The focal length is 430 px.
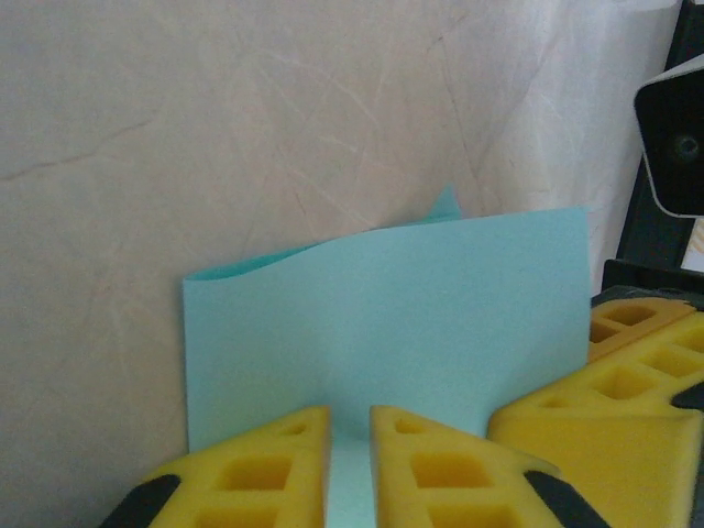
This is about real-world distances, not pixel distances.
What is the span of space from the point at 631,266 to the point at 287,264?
132mm

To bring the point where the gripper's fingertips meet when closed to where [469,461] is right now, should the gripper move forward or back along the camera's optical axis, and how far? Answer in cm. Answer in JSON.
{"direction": "back", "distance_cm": 2.3}

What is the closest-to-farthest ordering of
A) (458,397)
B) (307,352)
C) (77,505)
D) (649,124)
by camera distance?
1. (77,505)
2. (307,352)
3. (458,397)
4. (649,124)

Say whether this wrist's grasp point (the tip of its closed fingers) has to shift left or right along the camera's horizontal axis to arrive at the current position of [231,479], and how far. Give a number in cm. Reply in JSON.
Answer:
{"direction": "left", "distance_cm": 1.9}

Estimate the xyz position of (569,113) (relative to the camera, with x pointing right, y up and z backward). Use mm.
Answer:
(91, 62, -175)

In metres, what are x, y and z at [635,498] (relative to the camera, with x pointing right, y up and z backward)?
(0.057, -0.046, -0.084)

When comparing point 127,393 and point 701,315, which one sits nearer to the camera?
point 127,393

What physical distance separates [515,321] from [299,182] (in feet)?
0.217

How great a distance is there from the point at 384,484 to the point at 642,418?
0.054m

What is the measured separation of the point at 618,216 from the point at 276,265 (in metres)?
0.330

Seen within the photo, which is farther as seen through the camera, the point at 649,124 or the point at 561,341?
the point at 649,124

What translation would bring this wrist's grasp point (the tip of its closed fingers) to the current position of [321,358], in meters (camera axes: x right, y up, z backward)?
(-0.006, 0.017, 0.008)

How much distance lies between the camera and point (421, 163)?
10.2 cm

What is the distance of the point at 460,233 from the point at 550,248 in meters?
0.026

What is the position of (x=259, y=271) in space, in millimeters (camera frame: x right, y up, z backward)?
(-14, -1, -71)

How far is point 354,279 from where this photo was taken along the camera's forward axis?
8.8cm

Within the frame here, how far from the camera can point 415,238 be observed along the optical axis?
0.317ft

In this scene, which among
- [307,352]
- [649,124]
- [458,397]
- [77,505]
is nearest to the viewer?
[77,505]

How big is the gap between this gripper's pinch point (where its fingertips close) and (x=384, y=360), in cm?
1.6

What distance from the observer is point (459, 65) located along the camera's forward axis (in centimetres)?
10.4

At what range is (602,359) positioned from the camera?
0.342 ft

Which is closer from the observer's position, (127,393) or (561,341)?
(127,393)

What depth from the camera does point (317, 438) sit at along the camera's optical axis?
7.5 cm

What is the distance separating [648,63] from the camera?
10.46 inches

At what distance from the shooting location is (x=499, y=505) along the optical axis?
58 mm

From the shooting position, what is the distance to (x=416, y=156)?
0.099m

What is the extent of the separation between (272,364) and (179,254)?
2.7cm
